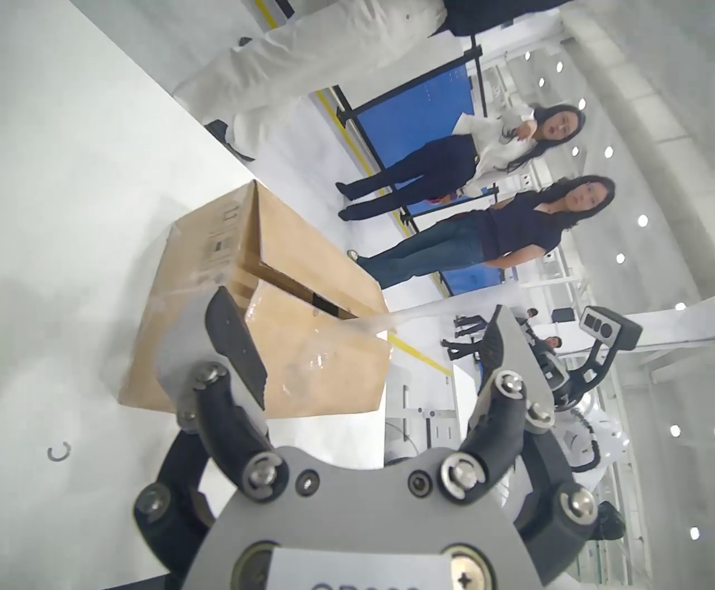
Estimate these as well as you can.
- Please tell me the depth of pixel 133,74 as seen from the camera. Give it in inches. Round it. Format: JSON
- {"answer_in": 13}
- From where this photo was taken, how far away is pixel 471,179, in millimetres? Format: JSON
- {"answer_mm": 1681}
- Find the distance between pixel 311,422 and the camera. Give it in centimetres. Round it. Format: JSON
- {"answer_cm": 54}
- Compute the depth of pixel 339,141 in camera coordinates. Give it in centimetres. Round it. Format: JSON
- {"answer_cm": 223}
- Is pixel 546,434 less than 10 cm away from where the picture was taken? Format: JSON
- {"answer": true}
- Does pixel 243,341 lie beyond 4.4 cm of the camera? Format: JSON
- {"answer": true}
